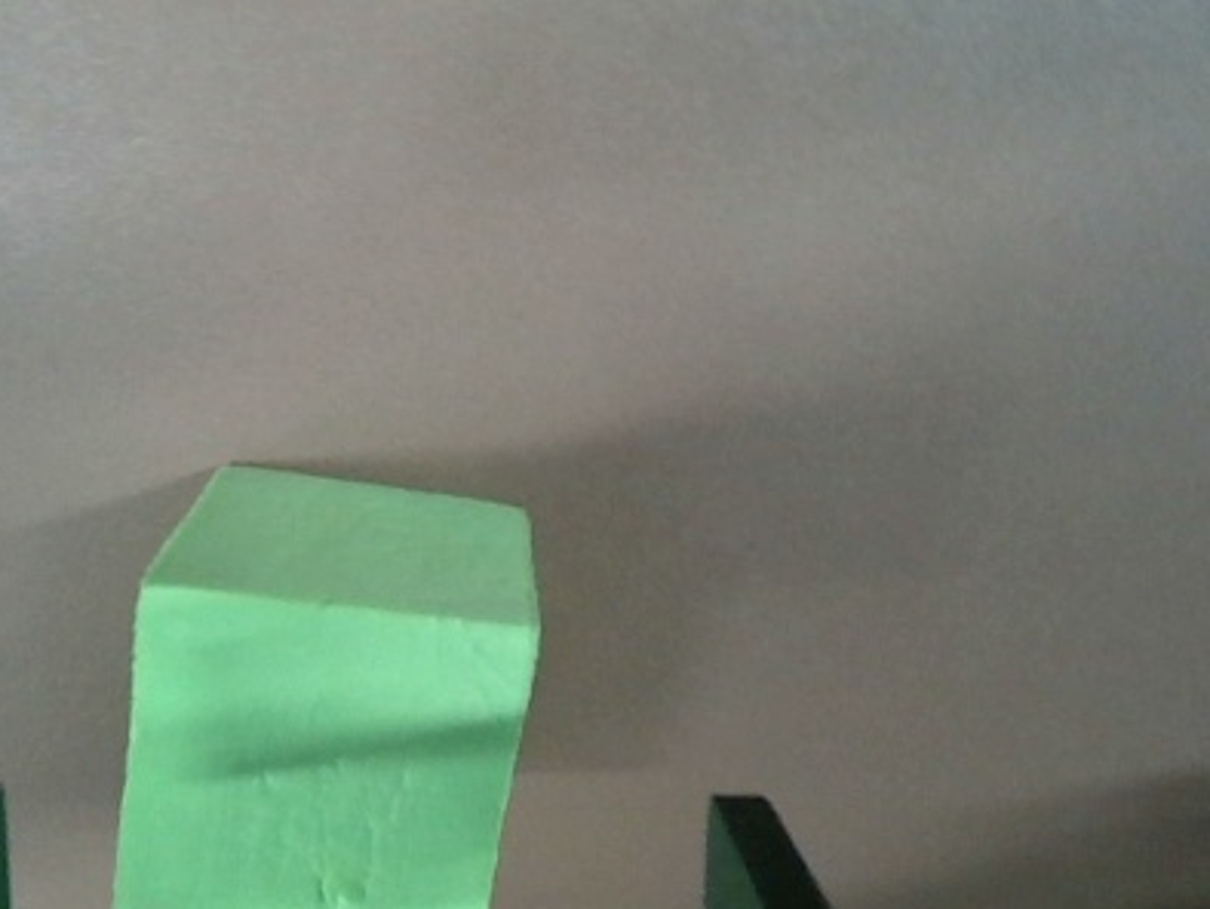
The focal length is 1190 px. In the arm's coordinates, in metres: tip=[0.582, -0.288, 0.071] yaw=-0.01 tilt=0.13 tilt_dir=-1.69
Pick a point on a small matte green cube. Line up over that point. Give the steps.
Small matte green cube: pixel (333, 717)
Spot straight below the gripper: (367, 786)
Error right in the picture: about -0.004 m
Error up in the picture: about 0.012 m
Picture right, in the arm's axes = (cos(yaw), sin(yaw)) = (cos(-0.01), sin(-0.01)) = (1.000, -0.010)
Picture up, in the arm's axes = (-sin(yaw), cos(yaw)) = (0.010, 1.000)
Move = error right * picture right + error up * picture up = -0.004 * (1.000, -0.010) + 0.012 * (0.010, 1.000) = (-0.004, 0.012) m
Target = tip + move = (0.582, -0.288) + (-0.004, 0.012) = (0.578, -0.276) m
Distance to move = sqrt((-0.004)^2 + 0.012^2) = 0.013 m
Lined up already (within 0.02 m)? 0.013 < 0.02, so yes
